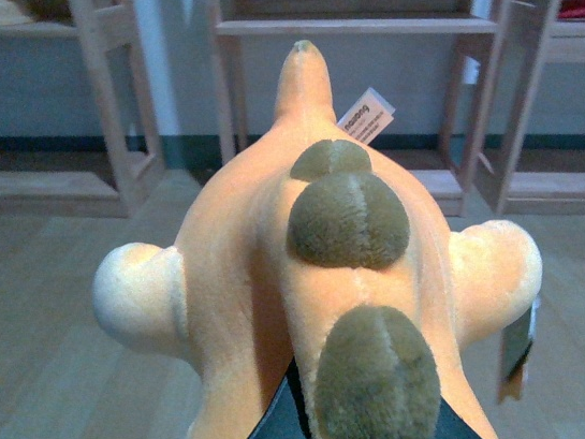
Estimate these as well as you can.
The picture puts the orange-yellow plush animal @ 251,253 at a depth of 11 cm.
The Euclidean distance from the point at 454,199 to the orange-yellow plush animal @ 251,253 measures 117 cm.
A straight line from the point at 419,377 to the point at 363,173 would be 4 cm long.
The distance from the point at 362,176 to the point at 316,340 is 3 cm.
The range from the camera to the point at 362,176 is 8 cm.
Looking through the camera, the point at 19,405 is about 71 cm away.
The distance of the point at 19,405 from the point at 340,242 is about 85 cm.
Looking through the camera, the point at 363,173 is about 8 cm away.
